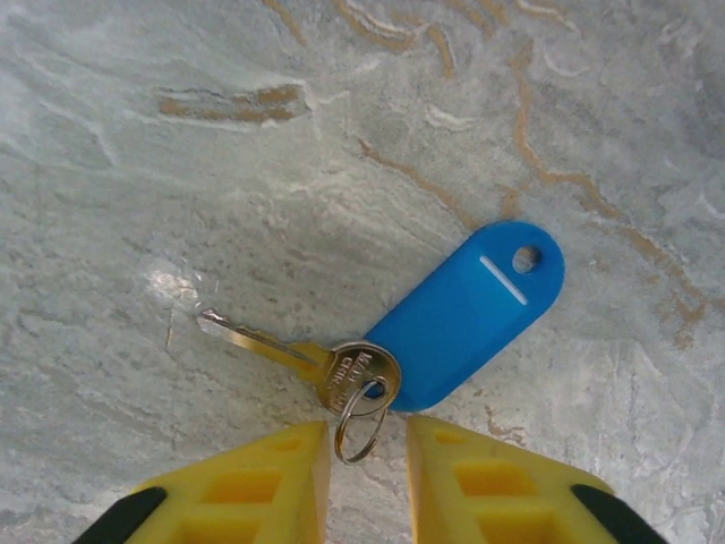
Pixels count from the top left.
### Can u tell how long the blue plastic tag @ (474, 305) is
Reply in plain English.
End to end, the blue plastic tag @ (474, 305) spans about 3.9cm.

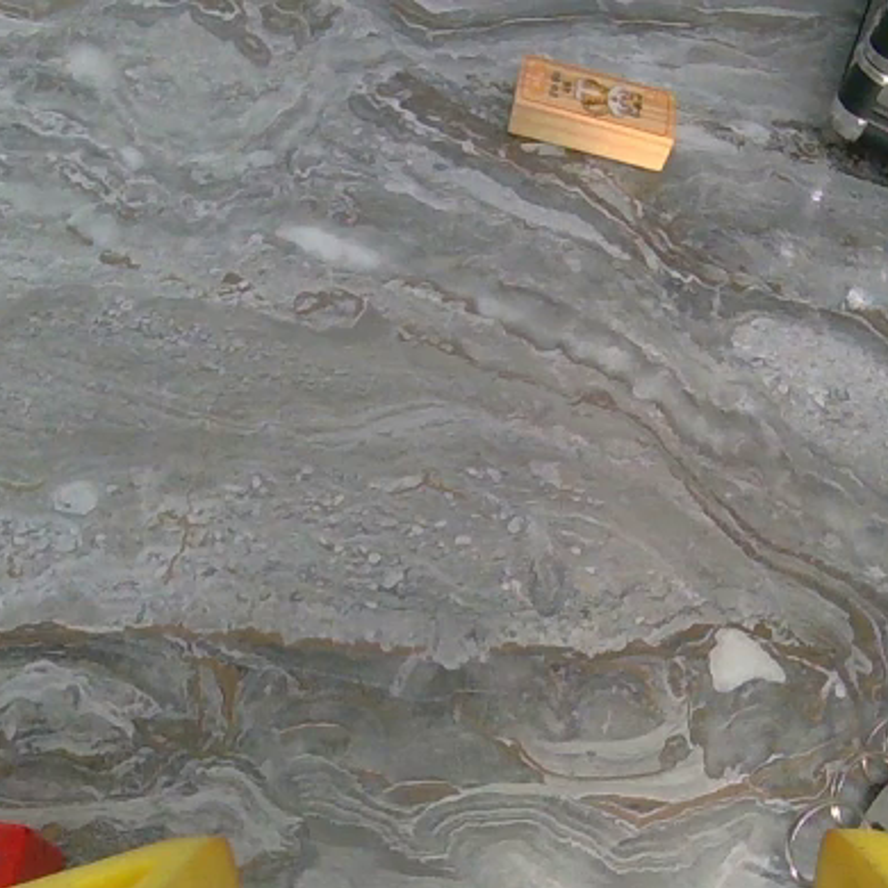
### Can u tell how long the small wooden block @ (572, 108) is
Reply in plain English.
End to end, the small wooden block @ (572, 108) spans about 5.9cm.

